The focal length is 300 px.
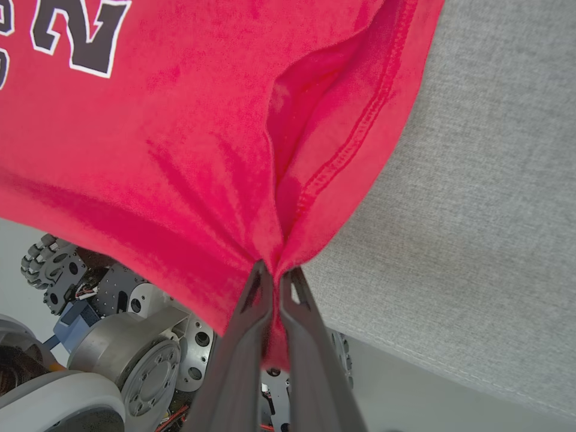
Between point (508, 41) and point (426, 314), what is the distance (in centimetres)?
13.0

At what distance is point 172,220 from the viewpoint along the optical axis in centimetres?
16.2

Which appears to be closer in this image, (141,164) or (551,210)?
(551,210)

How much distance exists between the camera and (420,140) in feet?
0.483

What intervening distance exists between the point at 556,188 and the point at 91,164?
24.4 cm

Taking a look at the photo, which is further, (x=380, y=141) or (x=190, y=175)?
(x=190, y=175)

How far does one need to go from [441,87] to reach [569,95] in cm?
5.1

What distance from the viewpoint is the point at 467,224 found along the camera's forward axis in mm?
148

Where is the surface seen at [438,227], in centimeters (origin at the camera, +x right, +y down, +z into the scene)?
(7.5, 0.6, 15.2)

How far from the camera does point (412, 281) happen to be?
0.157 metres

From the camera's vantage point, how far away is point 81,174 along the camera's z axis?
17.9 cm

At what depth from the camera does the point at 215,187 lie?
155 mm

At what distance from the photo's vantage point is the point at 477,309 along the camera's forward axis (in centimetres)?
15.0

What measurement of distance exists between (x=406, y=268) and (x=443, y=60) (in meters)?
0.099

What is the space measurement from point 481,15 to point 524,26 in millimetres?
17

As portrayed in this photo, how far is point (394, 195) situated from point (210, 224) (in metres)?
0.096

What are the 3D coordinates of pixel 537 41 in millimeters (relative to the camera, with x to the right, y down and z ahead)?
(102, -71, 127)

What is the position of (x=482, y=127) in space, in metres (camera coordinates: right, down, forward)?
(0.088, -0.040, 0.140)

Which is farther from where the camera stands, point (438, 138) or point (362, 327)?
point (362, 327)

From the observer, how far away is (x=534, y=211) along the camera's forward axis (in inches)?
5.40

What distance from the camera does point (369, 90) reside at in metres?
0.134
